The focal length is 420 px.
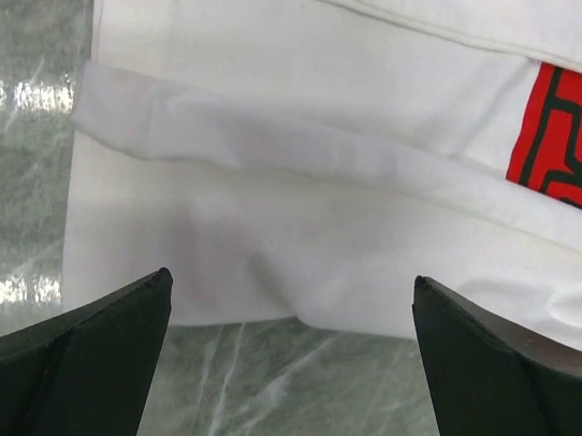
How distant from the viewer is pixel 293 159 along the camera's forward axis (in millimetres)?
201

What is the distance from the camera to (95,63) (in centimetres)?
17.1

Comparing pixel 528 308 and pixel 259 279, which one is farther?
pixel 528 308

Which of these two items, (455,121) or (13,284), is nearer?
(13,284)

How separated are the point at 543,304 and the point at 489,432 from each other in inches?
8.62

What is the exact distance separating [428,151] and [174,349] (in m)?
0.163

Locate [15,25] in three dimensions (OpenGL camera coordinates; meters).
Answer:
(-0.103, 0.072, -0.162)

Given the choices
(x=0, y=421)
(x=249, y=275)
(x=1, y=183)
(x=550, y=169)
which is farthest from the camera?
(x=550, y=169)

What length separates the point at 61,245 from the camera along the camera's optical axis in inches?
7.11

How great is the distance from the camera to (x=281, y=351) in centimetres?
21.9

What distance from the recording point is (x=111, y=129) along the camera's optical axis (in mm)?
177

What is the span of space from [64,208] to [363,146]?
0.138 metres

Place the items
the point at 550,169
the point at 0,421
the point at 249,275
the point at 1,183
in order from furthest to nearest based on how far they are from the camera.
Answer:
the point at 550,169
the point at 249,275
the point at 1,183
the point at 0,421

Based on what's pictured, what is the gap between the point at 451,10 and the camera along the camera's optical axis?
0.682 ft

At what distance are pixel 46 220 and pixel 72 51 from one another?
0.069 m

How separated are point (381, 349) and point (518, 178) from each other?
127 millimetres

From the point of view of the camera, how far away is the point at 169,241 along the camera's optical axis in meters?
0.192

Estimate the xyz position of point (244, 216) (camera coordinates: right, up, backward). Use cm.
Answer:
(-2.2, 0.1, -20.0)

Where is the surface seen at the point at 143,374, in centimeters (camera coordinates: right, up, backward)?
(-4.4, -4.7, -12.5)

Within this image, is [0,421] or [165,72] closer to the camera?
[0,421]

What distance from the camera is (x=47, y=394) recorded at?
81mm

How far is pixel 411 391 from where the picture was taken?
0.815 feet

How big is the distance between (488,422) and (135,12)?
0.184m
